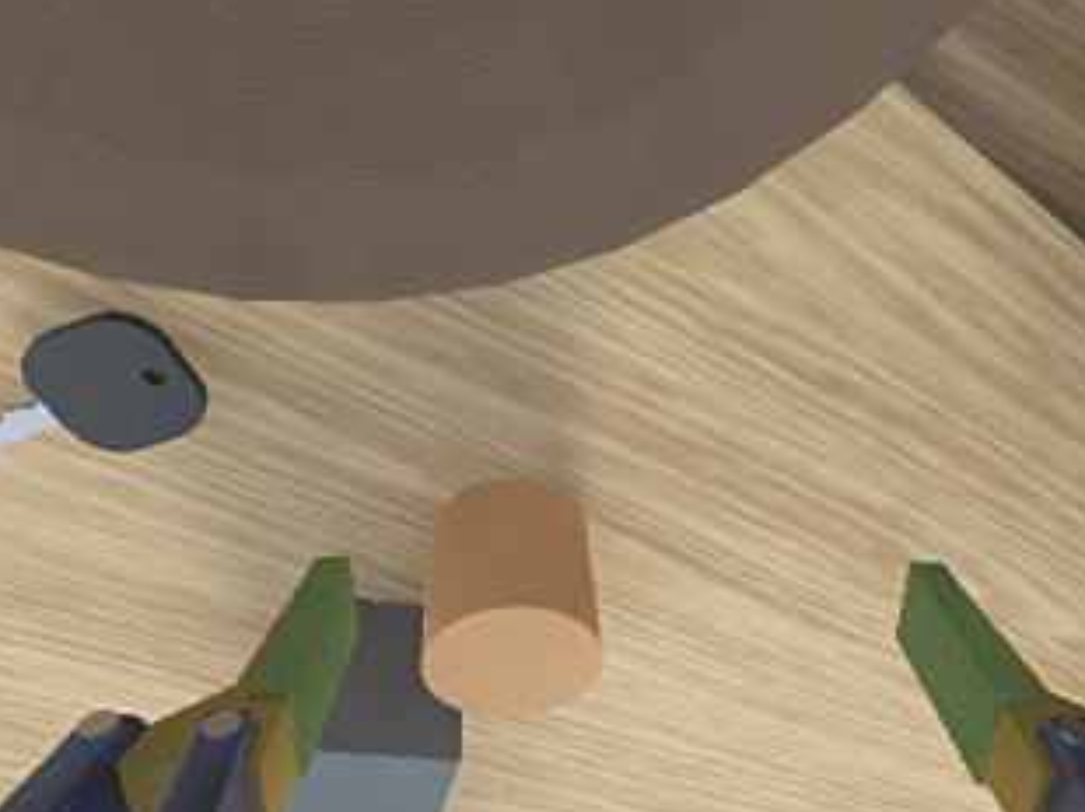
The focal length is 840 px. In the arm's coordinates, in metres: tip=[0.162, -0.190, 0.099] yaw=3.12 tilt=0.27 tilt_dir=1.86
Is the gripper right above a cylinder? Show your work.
Cylinder: at (509, 600)
Where the gripper would land: (601, 438)
Gap right in the image ≈ -0.021 m
Gap up in the image ≈ -0.009 m
Image right, in the arm's axes = (cos(yaw), sin(yaw)) = (cos(3.12), sin(3.12)) = (-1.000, 0.022)
Image up, in the arm's axes = (-sin(yaw), cos(yaw)) = (-0.022, -1.000)
Move = gap right × image right + gap up × image up = -0.021 × (-1.000, 0.022) + (-0.009) × (-0.022, -1.000) = (0.021, 0.009) m
Target = tip + move = (0.162, -0.190) + (0.021, 0.009) = (0.183, -0.181) m
Length of the move = √(0.021² + 0.009²) = 0.023 m
Lined up (within 0.02 m)? 0.023 ≥ 0.02, so no
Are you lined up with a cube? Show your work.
Cube: at (379, 747)
Where the gripper would land: (601, 438)
Gap right in the image ≈ -0.049 m
Gap up in the image ≈ -0.048 m
Image right, in the arm's axes = (cos(yaw), sin(yaw)) = (cos(3.12), sin(3.12)) = (-1.000, 0.022)
Image up, in the arm's axes = (-sin(yaw), cos(yaw)) = (-0.022, -1.000)
Move = gap right × image right + gap up × image up = -0.049 × (-1.000, 0.022) + (-0.048) × (-0.022, -1.000) = (0.050, 0.047) m
Target = tip + move = (0.162, -0.190) + (0.050, 0.047) = (0.212, -0.143) m
Length of the move = √(0.050² + 0.047²) = 0.069 m
Lined up (within 0.02 m)? 0.069 ≥ 0.02, so no
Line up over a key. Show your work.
Key: at (96, 390)
Where the gripper would land: (601, 438)
Gap right in the image ≈ -0.094 m
Gap up in the image ≈ 0.020 m
Image right, in the arm's axes = (cos(yaw), sin(yaw)) = (cos(3.12), sin(3.12)) = (-1.000, 0.022)
Image up, in the arm's axes = (-sin(yaw), cos(yaw)) = (-0.022, -1.000)
Move = gap right × image right + gap up × image up = -0.094 × (-1.000, 0.022) + 0.020 × (-0.022, -1.000) = (0.094, -0.022) m
Target = tip + move = (0.162, -0.190) + (0.094, -0.022) = (0.256, -0.212) m
Length of the move = √(0.094² + (-0.022)²) = 0.097 m
Lined up before moving (within 0.02 m)? 0.097 ≥ 0.02, so no
